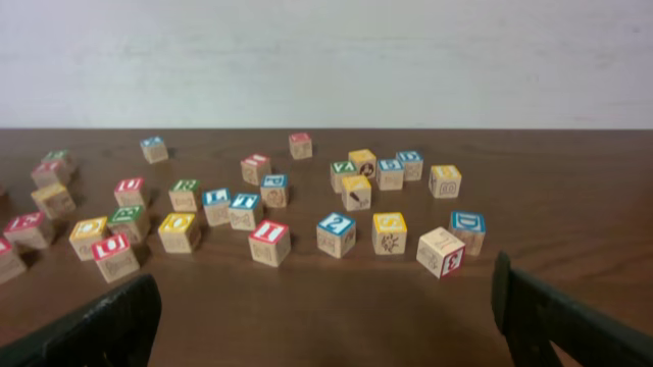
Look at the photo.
Q: How far off is the butterfly cube near (441,248) from the yellow-topped cube near (389,228), in m? Just the number.
A: 0.051
Q: width of the butterfly cube near (441,248), in m? Just the number.
A: 0.047
Q: Is the yellow-topped cube near (389,228)'s width under 0.01 meters? True or false?
A: false
Q: Can you tell how far the butterfly cube near (441,248) is from the camera, in m? Just the number.
A: 0.297
Q: Along the viewing direction, how far away is the yellow-topped cube near (389,228), in m? Just the number.
A: 0.323
